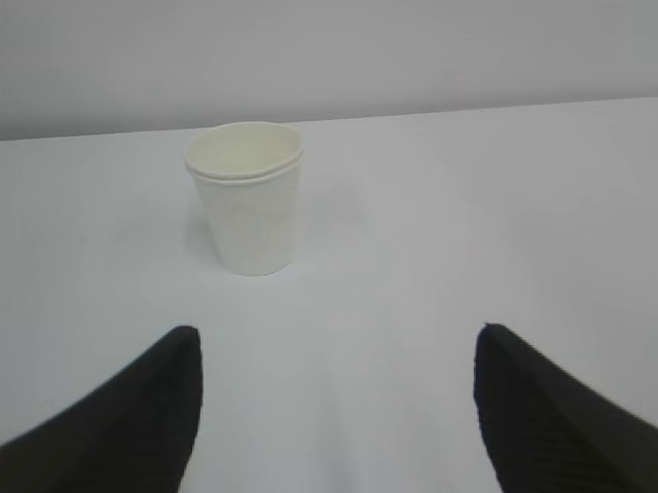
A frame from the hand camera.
Along the gripper's pointing direction, how far is the fingertip plane from the paper cup? Roughly is fine. Reply in plain English.

The fingertips would come level with the paper cup after a forward move of 24 cm.

Sideways adjustment for the paper cup? Roughly is fine. Reply in plain English.

Laterally, the paper cup lies away from the gripper tips by 6 cm left.

